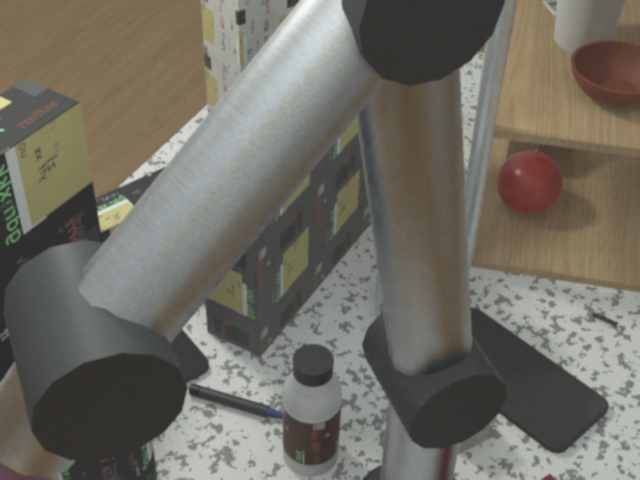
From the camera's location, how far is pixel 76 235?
2.726ft

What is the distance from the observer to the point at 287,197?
0.435 m

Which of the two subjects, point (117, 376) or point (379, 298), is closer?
point (117, 376)

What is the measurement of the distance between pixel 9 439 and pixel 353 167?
513 millimetres

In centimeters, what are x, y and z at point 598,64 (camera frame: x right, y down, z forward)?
(25.3, -16.0, 92.3)

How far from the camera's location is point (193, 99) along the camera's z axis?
2306 millimetres

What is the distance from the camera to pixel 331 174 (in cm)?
87.6

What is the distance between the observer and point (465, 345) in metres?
0.594

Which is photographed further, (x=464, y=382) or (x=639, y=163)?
(x=639, y=163)

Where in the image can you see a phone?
(538, 388)

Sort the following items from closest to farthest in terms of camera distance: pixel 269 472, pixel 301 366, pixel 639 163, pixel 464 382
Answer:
pixel 464 382 → pixel 301 366 → pixel 269 472 → pixel 639 163

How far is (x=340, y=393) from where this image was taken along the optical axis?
0.752 metres

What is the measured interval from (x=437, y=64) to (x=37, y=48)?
7.170ft

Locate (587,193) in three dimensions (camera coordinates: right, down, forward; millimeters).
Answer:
(276, -48, 1047)

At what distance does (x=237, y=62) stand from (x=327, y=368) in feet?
1.158

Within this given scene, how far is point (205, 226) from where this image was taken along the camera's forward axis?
41.9 centimetres

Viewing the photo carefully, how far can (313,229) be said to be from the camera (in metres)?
0.884

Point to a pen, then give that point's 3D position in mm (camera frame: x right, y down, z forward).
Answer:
(234, 401), at (-70, 133, 834)

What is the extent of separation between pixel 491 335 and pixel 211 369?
0.812 ft
